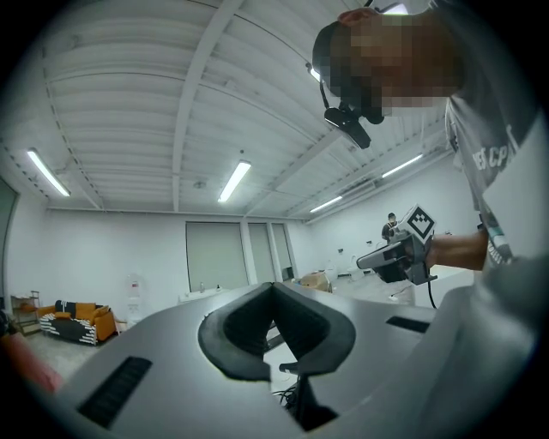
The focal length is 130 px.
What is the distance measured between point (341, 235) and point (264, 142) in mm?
4286

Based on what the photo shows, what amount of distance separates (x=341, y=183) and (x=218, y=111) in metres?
3.196

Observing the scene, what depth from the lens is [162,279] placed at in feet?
6.655

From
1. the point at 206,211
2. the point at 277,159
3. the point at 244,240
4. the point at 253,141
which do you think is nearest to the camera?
the point at 253,141

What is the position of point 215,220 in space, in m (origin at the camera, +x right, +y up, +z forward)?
(-1.590, -0.037, 3.341)

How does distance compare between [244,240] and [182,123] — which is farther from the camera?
[244,240]

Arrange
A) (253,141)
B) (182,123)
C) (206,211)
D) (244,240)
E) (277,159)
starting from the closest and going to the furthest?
(182,123)
(253,141)
(277,159)
(206,211)
(244,240)

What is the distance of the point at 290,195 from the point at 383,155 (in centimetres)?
251.4

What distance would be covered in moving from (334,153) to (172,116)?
2.503 meters

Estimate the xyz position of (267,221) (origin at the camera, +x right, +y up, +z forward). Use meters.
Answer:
(-0.246, -0.077, 4.453)

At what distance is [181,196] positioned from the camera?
240.6cm

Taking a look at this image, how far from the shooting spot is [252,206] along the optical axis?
340.5 centimetres

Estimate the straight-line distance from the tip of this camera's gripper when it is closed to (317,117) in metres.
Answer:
1.974

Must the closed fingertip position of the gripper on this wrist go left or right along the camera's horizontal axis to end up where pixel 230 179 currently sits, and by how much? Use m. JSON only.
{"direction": "left", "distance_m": 0.658}

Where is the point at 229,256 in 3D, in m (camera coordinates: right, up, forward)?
(-1.181, -0.987, 3.241)

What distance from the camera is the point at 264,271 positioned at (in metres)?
3.706

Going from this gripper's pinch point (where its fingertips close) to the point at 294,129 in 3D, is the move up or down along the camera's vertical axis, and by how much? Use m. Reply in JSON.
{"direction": "up", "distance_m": 1.278}

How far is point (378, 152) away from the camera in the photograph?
2182 millimetres

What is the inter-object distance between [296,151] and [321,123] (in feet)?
1.971

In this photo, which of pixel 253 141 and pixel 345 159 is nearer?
pixel 253 141

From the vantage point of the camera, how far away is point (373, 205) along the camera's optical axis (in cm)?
372.2

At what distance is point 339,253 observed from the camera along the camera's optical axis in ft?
15.054

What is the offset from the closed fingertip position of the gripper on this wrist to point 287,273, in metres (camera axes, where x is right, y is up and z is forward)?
(0.468, -1.881, 4.259)

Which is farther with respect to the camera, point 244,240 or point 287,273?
point 287,273

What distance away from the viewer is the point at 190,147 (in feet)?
4.695

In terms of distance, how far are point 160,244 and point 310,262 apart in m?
4.889

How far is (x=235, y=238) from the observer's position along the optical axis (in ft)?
11.662
